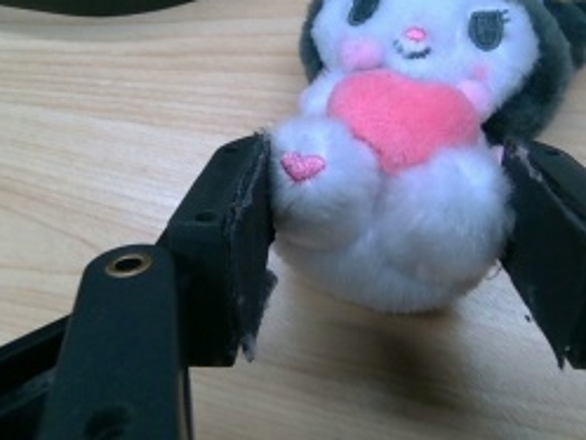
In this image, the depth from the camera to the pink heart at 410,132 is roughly 0.091 meters.
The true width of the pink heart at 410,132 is 0.021 meters.
